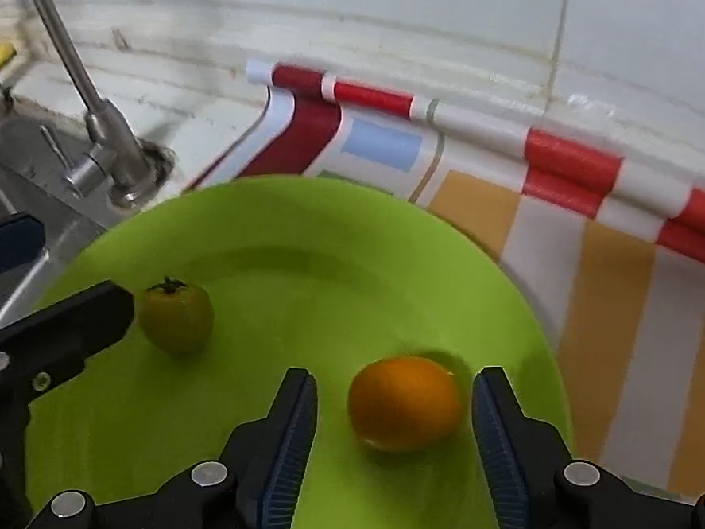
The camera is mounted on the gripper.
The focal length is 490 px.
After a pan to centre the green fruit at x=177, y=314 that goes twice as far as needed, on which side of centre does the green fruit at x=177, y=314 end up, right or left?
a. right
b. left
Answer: a
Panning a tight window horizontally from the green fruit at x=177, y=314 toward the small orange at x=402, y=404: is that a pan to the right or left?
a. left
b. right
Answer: b
